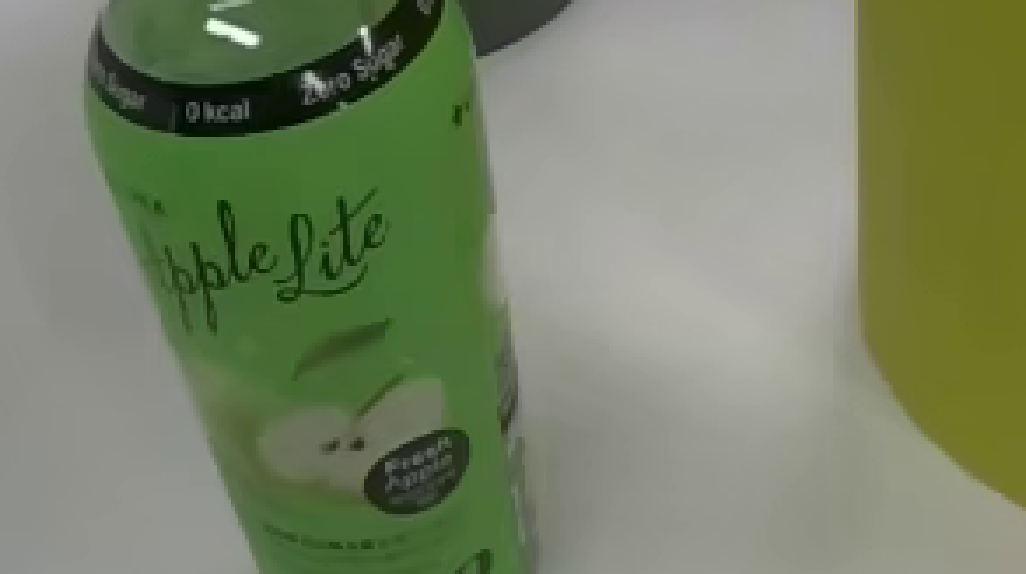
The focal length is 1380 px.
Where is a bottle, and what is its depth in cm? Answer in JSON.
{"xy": [292, 138], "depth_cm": 19.6}
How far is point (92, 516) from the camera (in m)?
0.347
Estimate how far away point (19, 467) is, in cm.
36.0
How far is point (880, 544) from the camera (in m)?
0.324
